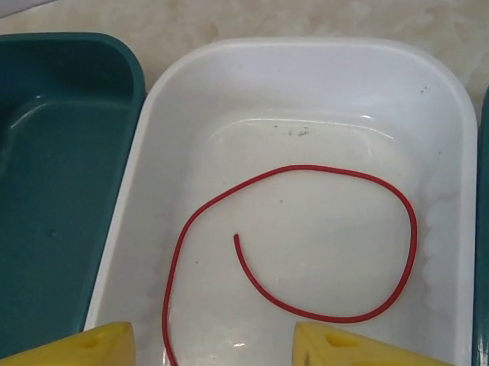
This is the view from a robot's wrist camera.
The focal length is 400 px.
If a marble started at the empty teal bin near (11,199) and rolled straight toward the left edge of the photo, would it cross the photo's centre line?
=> no
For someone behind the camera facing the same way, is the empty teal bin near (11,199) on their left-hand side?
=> yes
